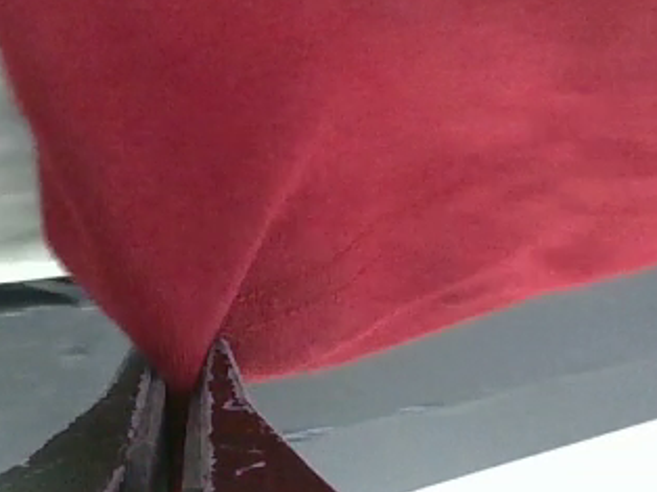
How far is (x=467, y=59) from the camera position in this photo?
0.178 metres

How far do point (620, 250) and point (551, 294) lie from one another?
3.2 centimetres

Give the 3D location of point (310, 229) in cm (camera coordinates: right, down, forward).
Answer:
(-0.4, -0.4, 18.2)

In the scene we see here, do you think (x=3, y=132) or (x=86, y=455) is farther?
(x=3, y=132)

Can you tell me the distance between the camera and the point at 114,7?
13.4 cm

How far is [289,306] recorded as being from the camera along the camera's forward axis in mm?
188

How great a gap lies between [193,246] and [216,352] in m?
0.028

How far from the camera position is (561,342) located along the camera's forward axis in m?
0.298

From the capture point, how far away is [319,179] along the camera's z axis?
0.577 feet

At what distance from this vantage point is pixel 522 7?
17.6cm

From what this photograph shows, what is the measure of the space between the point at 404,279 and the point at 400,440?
0.096 metres

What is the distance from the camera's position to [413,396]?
10.63 inches

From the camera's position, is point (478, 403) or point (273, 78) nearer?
point (273, 78)

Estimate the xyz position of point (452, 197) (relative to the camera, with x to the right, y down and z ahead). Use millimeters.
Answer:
(29, -12, 203)

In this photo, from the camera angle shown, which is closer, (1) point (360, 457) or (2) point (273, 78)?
(2) point (273, 78)

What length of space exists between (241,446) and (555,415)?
0.266 m

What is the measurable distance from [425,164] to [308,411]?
0.297 ft

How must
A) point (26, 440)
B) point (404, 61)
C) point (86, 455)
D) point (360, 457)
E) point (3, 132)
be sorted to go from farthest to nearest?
point (360, 457), point (26, 440), point (404, 61), point (3, 132), point (86, 455)

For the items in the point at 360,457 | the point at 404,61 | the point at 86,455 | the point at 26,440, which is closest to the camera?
the point at 86,455

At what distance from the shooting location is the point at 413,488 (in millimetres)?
313

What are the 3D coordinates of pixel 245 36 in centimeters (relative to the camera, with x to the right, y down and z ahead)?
(-1.5, -3.8, 14.8)

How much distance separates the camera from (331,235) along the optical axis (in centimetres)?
18.7

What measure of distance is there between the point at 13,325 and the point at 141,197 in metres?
0.049
